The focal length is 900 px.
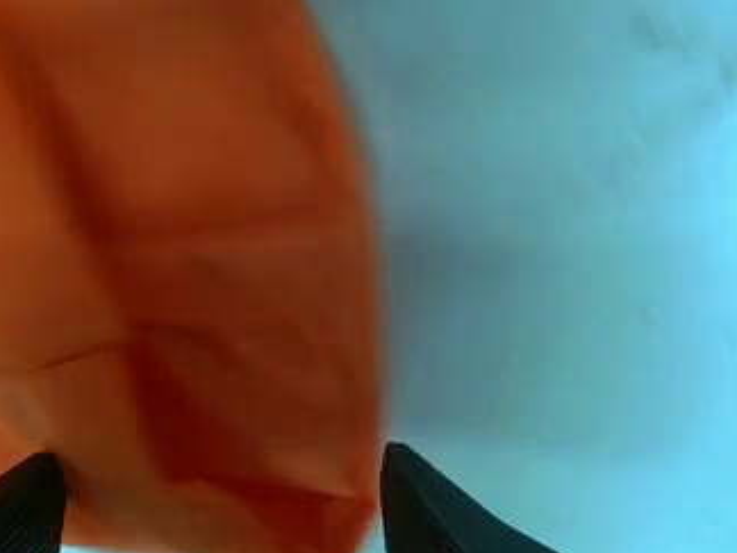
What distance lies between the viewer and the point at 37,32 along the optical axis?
13.4 centimetres

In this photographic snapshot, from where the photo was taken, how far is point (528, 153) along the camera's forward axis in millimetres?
136

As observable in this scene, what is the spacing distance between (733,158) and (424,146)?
42 millimetres

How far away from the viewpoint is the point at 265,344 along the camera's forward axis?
14.8 centimetres

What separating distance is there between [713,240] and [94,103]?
0.309 ft

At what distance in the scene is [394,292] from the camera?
0.493ft

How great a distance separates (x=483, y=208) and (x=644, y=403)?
0.042m

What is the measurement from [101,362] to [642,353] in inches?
3.45

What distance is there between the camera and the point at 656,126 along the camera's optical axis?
0.429 ft

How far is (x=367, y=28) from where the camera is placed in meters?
0.133

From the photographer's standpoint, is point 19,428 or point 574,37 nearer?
point 574,37

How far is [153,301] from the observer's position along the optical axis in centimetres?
14.8

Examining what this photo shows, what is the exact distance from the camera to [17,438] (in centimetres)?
15.4

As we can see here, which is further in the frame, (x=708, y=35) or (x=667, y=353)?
(x=667, y=353)

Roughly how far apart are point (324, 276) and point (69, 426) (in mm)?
51

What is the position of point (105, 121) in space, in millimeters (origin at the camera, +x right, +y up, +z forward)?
(-41, 24, 139)

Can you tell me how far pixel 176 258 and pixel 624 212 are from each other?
0.069 metres

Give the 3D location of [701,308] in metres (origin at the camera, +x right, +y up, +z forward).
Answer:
(0.049, -0.005, 0.140)

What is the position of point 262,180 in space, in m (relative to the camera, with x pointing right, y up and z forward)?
(-0.017, 0.015, 0.139)

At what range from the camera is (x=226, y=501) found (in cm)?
15.0
